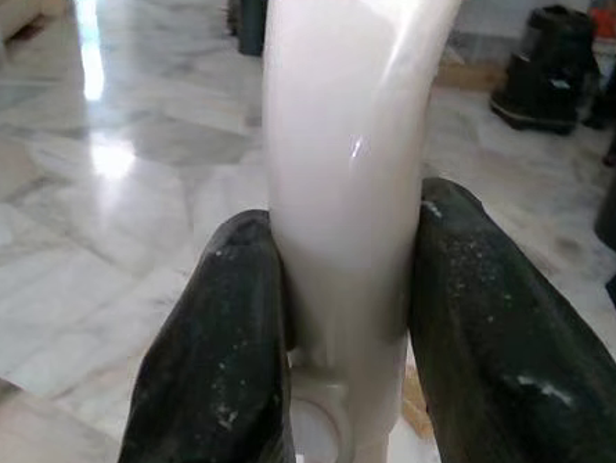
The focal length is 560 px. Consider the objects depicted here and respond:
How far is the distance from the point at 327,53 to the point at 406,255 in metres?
0.029

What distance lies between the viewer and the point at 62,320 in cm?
109.6

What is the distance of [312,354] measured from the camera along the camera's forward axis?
0.274 ft

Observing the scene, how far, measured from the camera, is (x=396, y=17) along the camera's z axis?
6.5 cm

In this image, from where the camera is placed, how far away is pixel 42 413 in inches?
36.37

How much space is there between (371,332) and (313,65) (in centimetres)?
3.8

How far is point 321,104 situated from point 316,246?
0.018 m

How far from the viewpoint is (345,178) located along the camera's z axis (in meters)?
0.070

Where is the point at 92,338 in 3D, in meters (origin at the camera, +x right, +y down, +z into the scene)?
(-0.419, 0.208, 1.068)

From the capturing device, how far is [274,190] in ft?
0.249

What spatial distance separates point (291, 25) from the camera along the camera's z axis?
0.068 m

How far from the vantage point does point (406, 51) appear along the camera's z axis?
0.066 metres

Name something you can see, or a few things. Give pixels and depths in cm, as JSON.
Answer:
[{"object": "glossy cream dustpan handle", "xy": [355, 121], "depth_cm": 6.7}]

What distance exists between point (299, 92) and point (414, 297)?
33 millimetres

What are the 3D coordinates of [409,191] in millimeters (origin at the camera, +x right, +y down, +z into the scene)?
(13, -5, 74)
